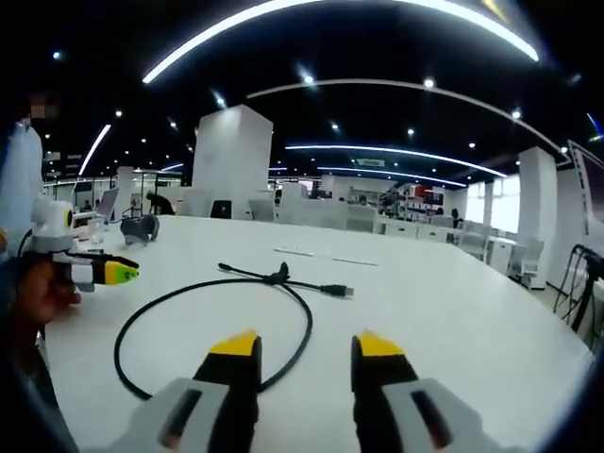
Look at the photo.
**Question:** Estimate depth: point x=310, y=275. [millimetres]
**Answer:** Looks like 373 mm.

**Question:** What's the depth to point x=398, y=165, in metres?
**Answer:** That's 5.130 m.

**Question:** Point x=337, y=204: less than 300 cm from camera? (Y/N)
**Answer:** Y

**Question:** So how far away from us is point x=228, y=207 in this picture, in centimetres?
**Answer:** 269.0 cm.

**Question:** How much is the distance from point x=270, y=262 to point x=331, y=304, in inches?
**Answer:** Around 8.1 in, point to point.

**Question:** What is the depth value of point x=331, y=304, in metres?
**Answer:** Roughly 0.265 m.

